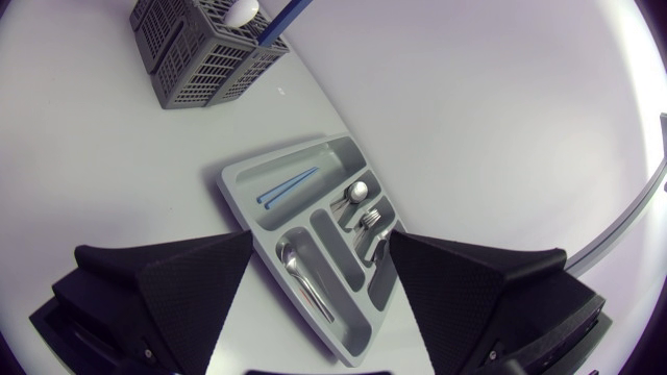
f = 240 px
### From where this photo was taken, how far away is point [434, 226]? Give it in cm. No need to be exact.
The camera is 71cm from point [434, 226].

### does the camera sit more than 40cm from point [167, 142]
no

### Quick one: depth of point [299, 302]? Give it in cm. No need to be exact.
The camera is 22cm from point [299, 302].

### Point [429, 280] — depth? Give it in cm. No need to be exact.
7cm, roughly.

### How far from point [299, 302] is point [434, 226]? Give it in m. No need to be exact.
About 0.63m.

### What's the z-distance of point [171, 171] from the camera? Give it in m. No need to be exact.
Close to 0.21m.

